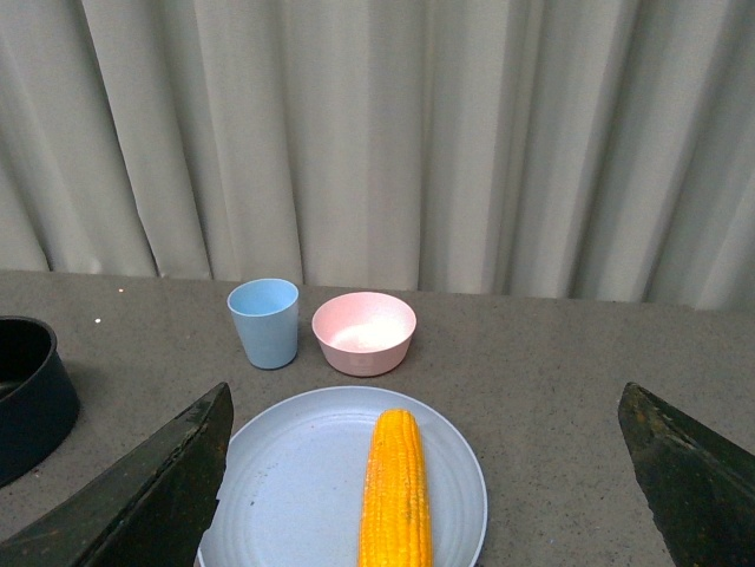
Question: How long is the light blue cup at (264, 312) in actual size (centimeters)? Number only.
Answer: 10.2

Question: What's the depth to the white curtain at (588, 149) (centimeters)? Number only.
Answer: 56.8

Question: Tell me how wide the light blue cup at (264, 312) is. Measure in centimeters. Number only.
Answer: 6.5

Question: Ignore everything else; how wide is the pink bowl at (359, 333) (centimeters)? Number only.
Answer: 11.3

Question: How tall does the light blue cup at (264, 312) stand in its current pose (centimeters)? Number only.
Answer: 8.5

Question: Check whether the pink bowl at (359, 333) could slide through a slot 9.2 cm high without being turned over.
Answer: yes

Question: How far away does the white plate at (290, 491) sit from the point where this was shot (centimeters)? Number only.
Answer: 39.5

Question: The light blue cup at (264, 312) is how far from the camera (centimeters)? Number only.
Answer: 55.3

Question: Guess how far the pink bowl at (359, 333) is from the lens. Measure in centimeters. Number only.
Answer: 58.8

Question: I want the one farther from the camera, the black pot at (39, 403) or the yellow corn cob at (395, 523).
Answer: black pot

